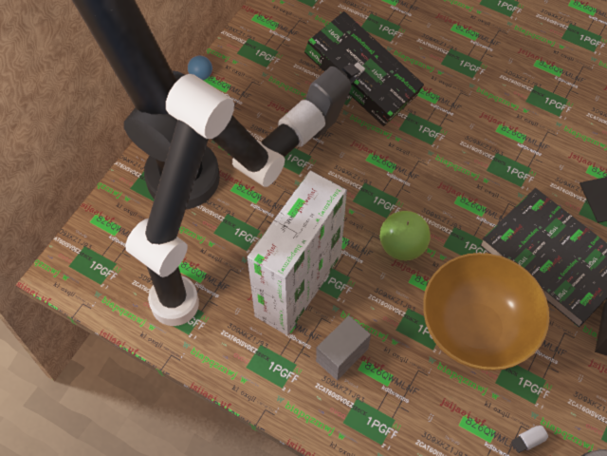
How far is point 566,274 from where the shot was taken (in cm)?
131.4

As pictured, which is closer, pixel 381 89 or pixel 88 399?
pixel 381 89

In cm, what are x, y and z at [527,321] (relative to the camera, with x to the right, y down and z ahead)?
(33.1, 13.8, 127.3)

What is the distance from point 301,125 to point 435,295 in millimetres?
331

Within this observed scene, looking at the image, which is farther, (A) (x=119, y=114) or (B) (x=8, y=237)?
(A) (x=119, y=114)

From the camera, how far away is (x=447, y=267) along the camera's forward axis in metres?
1.28

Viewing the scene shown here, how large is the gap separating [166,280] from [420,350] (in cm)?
38.9

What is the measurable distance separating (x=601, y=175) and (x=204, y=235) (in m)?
0.66

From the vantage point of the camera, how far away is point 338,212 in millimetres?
1192

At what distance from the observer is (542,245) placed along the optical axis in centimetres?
133.7

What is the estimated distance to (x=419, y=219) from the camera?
1.31m

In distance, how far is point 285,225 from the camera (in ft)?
3.76

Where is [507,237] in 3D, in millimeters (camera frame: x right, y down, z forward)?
(318, 16, 1343)

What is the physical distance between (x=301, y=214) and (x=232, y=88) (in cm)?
43.4

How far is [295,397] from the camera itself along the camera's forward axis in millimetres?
1245

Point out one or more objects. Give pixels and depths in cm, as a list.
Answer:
- ball (200, 66): 148.1 cm
- block (342, 348): 121.7 cm

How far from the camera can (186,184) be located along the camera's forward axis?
1.07 m

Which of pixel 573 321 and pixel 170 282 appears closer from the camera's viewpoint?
pixel 170 282
